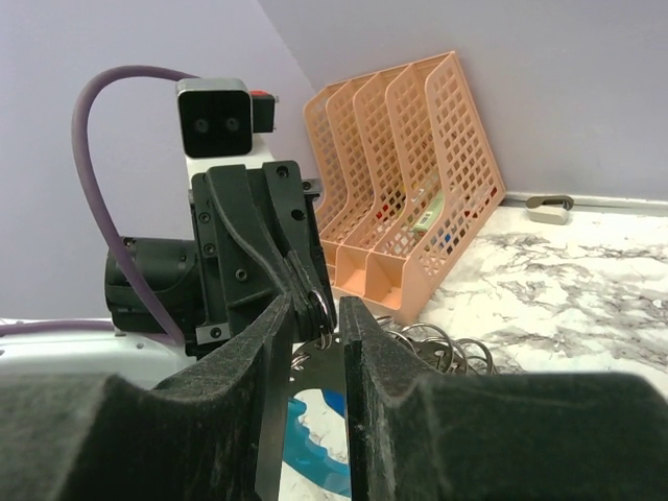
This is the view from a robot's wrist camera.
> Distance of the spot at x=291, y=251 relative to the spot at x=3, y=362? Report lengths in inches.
9.5 in.
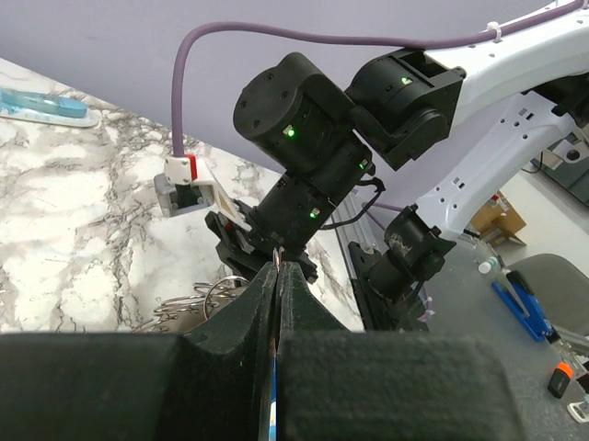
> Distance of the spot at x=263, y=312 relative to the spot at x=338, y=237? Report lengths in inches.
22.1 in.
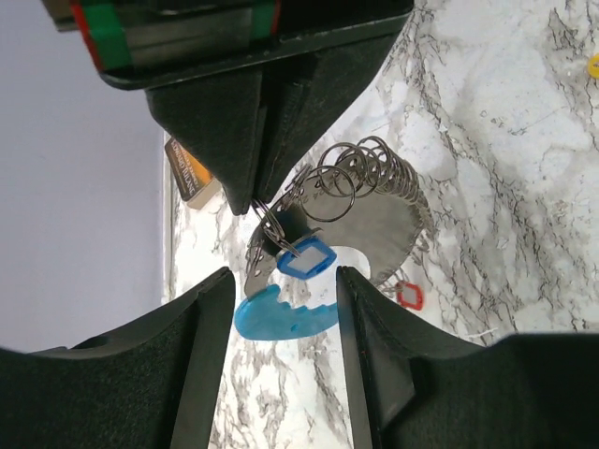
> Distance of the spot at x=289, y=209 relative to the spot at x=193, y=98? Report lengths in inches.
3.9 in.
